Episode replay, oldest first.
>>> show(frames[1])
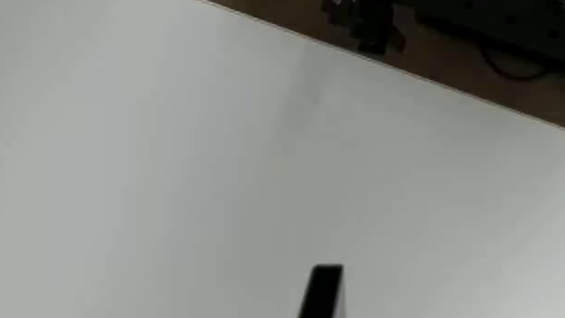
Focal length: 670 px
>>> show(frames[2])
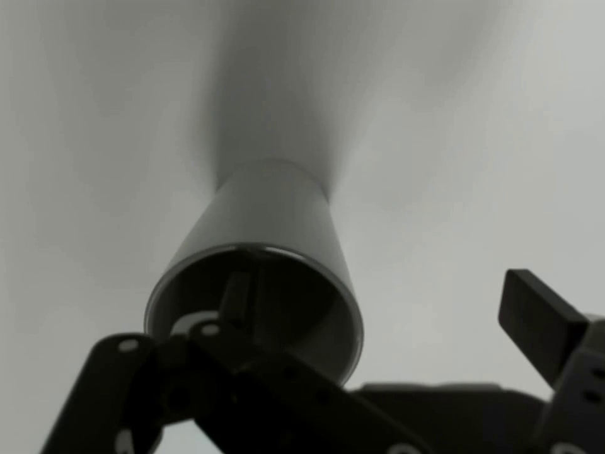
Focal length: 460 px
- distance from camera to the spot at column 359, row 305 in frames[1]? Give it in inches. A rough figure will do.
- 21 inches.
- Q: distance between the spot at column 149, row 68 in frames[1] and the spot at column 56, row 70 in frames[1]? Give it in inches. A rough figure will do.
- 3 inches.
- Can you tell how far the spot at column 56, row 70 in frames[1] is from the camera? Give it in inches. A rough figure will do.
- 23 inches.
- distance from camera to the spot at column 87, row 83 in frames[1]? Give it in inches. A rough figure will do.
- 23 inches.
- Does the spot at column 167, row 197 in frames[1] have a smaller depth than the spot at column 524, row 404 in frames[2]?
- No.
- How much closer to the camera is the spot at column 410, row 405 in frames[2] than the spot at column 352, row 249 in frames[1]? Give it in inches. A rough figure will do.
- 18 inches.
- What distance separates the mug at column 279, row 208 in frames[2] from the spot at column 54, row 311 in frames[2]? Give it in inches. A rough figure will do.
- 9 inches.
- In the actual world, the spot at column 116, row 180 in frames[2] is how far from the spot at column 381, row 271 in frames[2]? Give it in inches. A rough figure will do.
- 7 inches.
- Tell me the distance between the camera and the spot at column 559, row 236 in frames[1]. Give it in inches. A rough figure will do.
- 19 inches.
